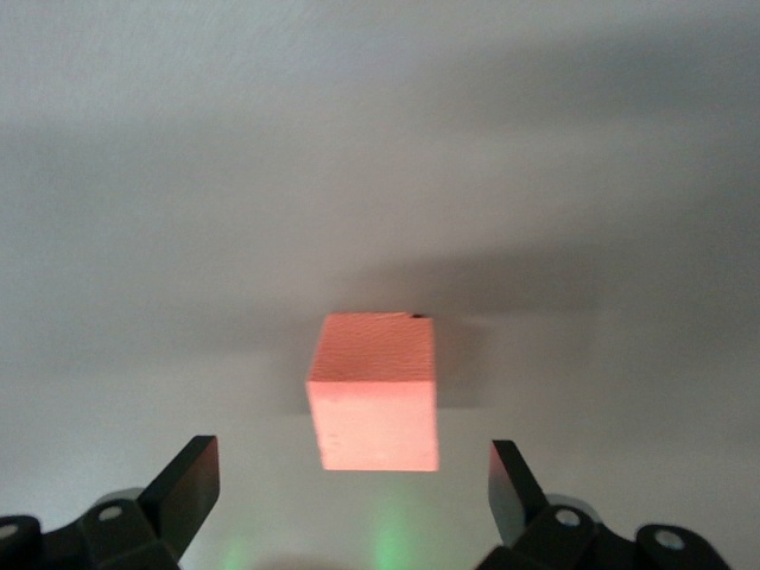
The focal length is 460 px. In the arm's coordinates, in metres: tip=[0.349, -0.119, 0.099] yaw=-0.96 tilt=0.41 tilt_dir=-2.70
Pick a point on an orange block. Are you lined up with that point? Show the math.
Orange block: pixel (374, 393)
Where the gripper would land: (376, 315)
Offset right in the image: about 0.003 m
Offset up in the image: about -0.013 m
Image right, in the arm's axes = (cos(yaw), sin(yaw)) = (cos(-0.96), sin(-0.96)) = (0.574, -0.819)
Image up, in the arm's axes = (-sin(yaw), cos(yaw)) = (0.819, 0.574)
Move = offset right * image right + offset up * image up = 0.003 * (0.574, -0.819) + (-0.013) * (0.819, 0.574) = (-0.009, -0.010) m
Target = tip + move = (0.349, -0.119) + (-0.009, -0.010) = (0.340, -0.129) m
Length of the move = sqrt((-0.009)^2 + (-0.010)^2) = 0.013 m
Lined up (within 0.02 m)? 0.013 < 0.02, so yes
